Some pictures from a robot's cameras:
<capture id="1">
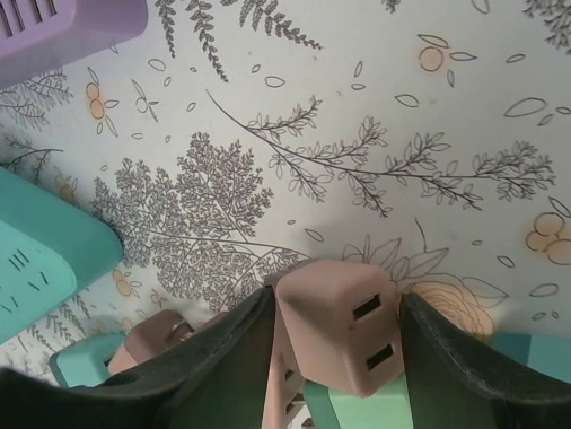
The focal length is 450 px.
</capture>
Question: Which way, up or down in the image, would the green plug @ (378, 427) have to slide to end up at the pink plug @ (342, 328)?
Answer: up

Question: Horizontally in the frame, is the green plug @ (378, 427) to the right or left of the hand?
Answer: right

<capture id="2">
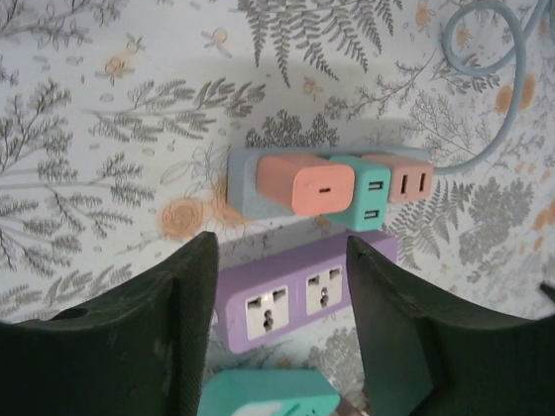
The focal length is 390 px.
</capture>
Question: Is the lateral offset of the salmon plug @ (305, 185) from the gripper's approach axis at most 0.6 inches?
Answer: nope

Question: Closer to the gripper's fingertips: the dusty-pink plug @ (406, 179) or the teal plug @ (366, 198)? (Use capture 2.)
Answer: teal plug

